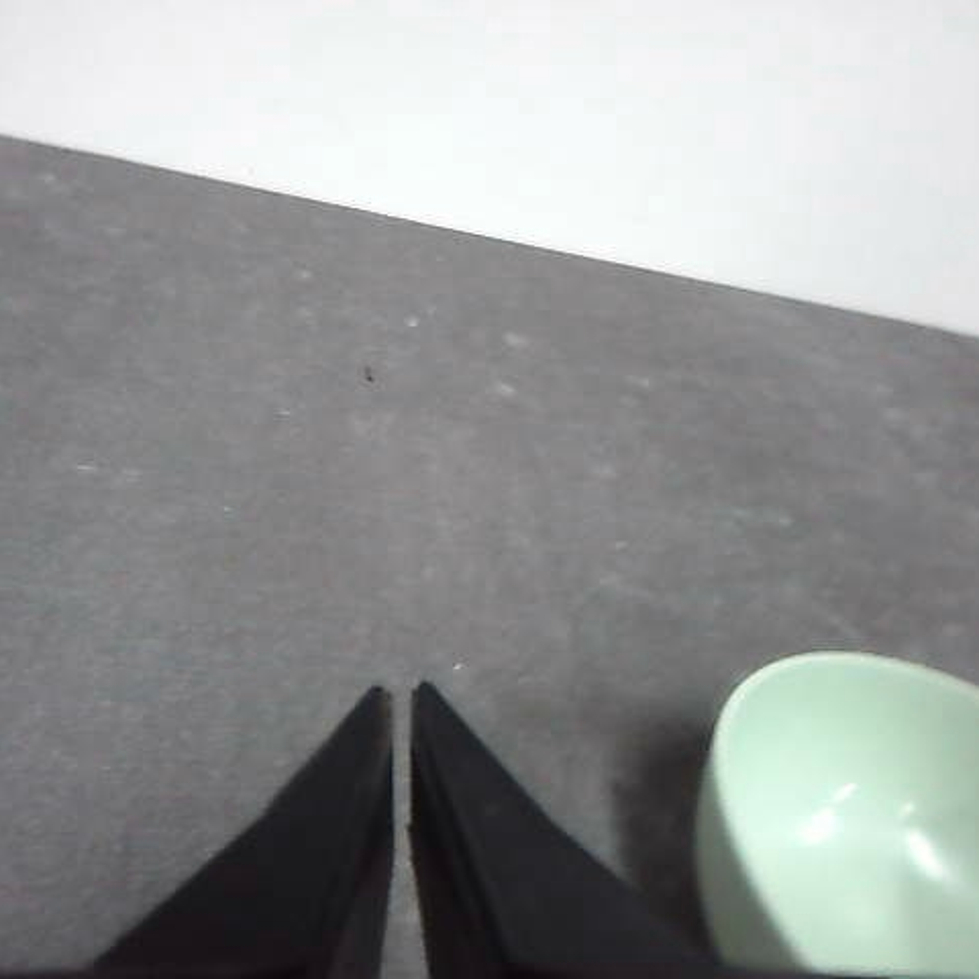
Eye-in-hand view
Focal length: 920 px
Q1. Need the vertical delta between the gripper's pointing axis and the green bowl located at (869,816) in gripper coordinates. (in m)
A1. 0.123 metres down

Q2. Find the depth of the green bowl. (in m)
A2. 0.287 metres

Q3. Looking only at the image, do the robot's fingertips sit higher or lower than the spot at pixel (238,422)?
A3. lower

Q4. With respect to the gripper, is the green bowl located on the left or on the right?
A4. right

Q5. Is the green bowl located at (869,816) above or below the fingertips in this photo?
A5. below

